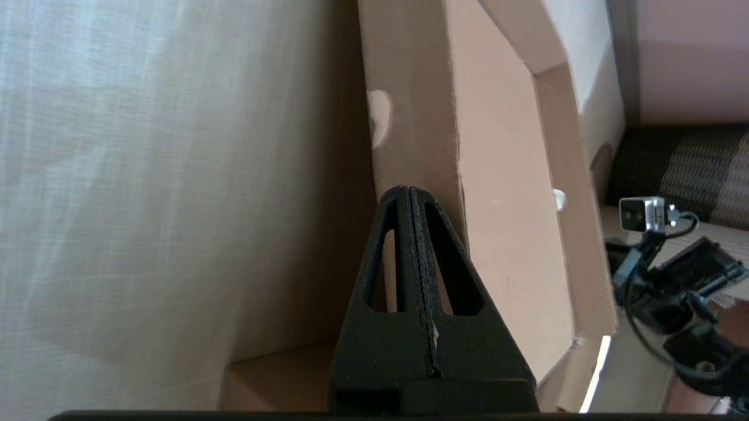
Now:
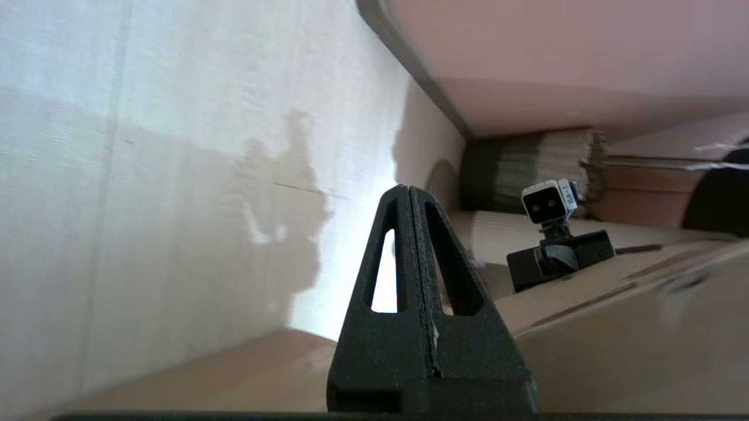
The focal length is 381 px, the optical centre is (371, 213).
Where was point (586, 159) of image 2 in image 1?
out of view
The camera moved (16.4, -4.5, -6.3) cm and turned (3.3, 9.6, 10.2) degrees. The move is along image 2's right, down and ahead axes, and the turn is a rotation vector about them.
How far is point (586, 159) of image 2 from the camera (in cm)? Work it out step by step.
Match in image 1: out of view, so can't triangulate
Depth ≈ 88.6 cm
